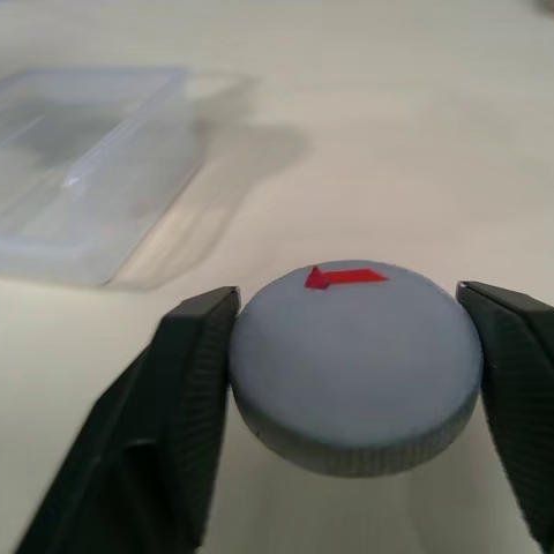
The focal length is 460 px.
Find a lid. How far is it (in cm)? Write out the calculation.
Position in the image: (354, 362)
Endpoints: (230, 368), (481, 368)
Apparent size = 481 - 230 = 251 px
True size ≈ 4.5 cm
Depth = focal length × true size / apparent size = 460 × 4.5 / 251 = 8.2 cm
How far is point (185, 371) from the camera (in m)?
0.065
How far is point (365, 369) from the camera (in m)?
0.079
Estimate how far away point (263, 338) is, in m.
0.086
